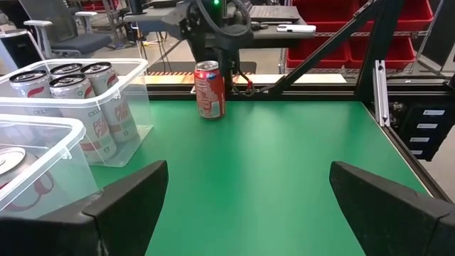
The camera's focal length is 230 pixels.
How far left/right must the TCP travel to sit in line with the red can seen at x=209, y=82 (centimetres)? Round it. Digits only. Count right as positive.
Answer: -5
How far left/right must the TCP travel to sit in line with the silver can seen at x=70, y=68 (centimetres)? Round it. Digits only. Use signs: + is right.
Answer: -30
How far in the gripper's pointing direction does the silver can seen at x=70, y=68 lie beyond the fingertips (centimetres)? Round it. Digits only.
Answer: 33
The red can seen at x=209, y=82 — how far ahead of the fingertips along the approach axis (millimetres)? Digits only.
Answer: 393
